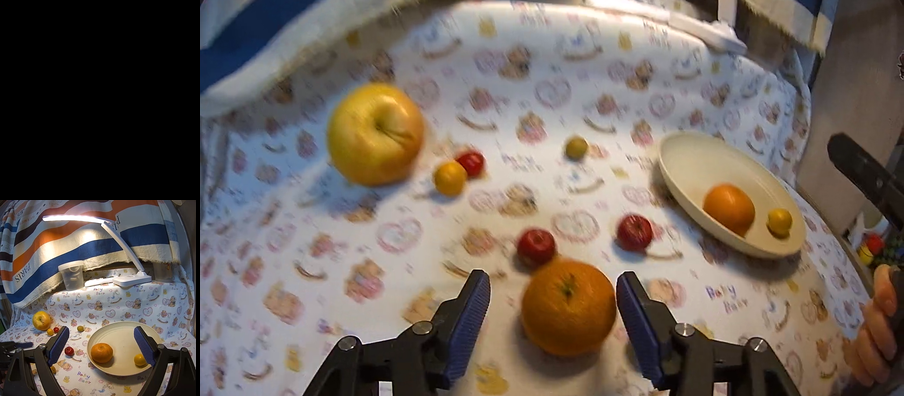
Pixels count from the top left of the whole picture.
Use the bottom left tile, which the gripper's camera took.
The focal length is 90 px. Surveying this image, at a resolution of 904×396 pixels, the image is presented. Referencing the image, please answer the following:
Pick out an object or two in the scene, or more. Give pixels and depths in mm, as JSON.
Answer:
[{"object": "white desk lamp", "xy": [132, 278], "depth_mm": 279}, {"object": "cream plate", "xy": [124, 331], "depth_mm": 276}, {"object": "frosted plastic tub", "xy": [72, 275], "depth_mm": 331}, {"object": "small yellow fruit", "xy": [139, 360], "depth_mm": 147}]

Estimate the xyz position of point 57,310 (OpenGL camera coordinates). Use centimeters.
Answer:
(-18.0, -5.4, -38.1)

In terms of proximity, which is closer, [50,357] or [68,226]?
[50,357]

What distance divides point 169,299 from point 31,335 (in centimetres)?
58.1

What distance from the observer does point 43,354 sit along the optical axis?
0.058 m

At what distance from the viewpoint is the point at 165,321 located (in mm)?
246

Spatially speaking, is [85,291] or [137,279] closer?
[137,279]

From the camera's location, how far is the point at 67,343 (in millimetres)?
269

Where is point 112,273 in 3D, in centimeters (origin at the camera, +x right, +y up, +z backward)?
(6.2, 10.7, -39.2)

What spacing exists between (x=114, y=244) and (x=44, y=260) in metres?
0.294

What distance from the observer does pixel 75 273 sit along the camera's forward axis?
33.1cm

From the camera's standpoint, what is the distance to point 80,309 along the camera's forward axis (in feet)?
1.142

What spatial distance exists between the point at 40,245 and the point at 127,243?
0.335 metres

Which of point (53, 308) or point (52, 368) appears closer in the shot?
point (52, 368)

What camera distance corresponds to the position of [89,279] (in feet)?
1.393

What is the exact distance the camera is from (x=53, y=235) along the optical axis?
0.979 feet

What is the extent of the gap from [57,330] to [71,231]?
42.0 centimetres

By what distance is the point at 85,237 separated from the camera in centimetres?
30.4
